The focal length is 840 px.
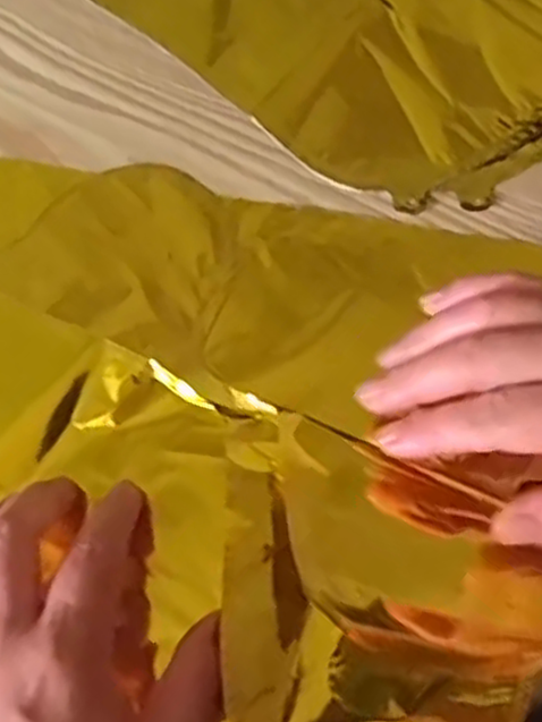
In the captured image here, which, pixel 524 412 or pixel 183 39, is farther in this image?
pixel 183 39

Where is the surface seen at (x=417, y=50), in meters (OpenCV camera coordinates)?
(0.073, -0.155, 0.410)

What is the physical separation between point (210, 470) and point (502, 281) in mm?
136

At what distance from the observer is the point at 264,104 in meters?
0.407

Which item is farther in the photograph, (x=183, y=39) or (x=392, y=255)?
(x=183, y=39)

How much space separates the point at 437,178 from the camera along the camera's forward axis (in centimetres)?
38.3

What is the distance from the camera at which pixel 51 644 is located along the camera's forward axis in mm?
264

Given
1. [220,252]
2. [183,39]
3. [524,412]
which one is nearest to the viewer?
[524,412]

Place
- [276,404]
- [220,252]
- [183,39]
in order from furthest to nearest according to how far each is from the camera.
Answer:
[183,39]
[220,252]
[276,404]

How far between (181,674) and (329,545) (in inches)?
2.58

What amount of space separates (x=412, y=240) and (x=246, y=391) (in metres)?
0.101

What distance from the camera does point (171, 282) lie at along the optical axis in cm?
37.2

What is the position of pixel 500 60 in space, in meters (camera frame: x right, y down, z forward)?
(0.115, -0.150, 0.409)

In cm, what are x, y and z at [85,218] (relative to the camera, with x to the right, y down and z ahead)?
(-8.3, -6.5, 38.9)

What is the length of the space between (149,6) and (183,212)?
0.128 metres

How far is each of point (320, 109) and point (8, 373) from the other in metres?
0.186

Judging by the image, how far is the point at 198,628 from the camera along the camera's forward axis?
0.979 ft

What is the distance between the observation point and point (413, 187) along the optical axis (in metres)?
0.382

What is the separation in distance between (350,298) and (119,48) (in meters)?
0.183

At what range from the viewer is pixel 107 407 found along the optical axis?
1.149 feet

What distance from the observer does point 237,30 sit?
0.430 m

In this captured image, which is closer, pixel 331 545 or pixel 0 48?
pixel 331 545

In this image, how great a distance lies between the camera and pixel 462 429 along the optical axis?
0.281 m
